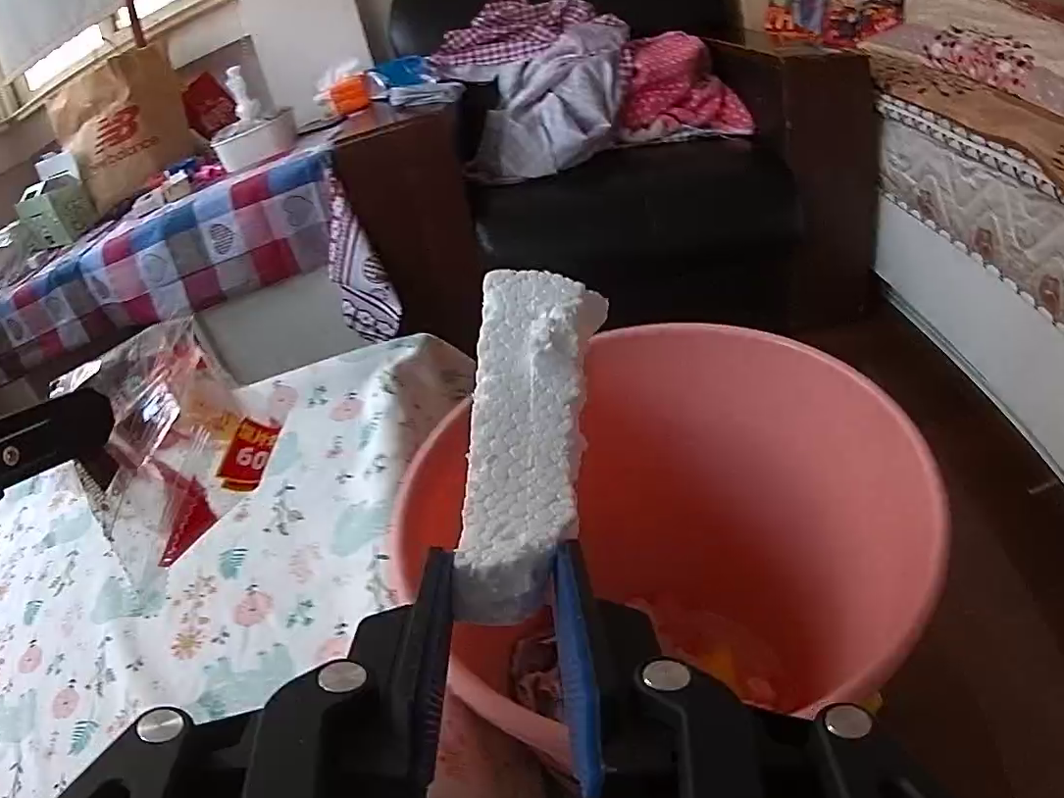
[request] Would lifting the round pink plastic bin @ x=757, y=488 straight up in the picture leave it on the right side of the image?
[reply] yes
[request] If we cropped this photo down to only its left half, would the part of the round pink plastic bin @ x=757, y=488 still be in it?
[reply] no
